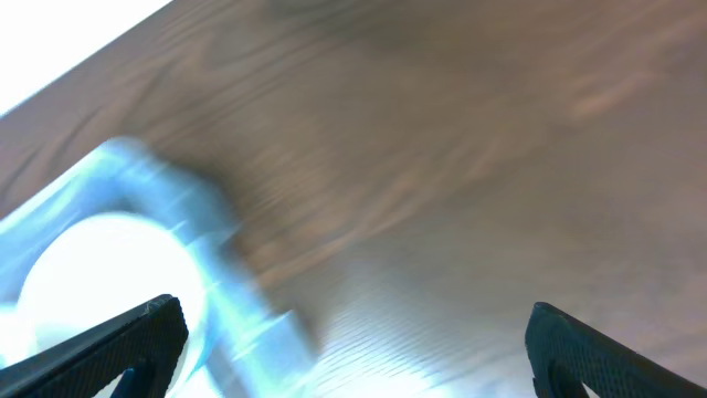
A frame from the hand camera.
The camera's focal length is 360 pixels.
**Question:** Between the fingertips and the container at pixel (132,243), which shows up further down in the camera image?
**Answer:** the fingertips

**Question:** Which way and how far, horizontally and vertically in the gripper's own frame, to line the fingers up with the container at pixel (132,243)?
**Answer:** 19.9 centimeters left; 10.1 centimeters down

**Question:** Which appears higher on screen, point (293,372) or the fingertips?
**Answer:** the fingertips

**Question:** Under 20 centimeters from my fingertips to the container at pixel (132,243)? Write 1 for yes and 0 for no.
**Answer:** 0

